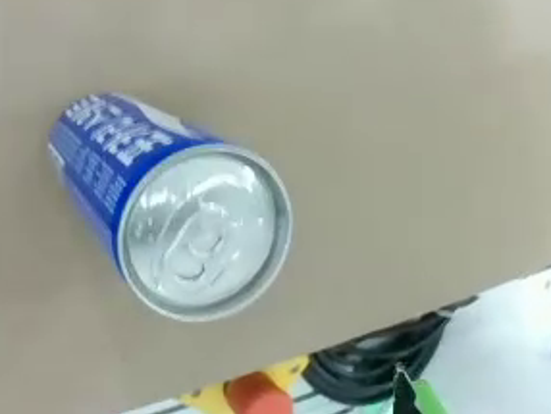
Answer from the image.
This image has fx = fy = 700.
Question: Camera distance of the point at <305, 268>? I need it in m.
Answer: 0.372 m or so.

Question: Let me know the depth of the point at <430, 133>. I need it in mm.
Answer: Around 385 mm.

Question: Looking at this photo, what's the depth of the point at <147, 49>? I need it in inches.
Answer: 11.9 in from the camera.

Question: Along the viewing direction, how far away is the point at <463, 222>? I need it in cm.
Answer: Somewhere near 41.5 cm.

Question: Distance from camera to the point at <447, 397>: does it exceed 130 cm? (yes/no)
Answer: No

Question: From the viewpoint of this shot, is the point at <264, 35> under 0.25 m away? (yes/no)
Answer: No

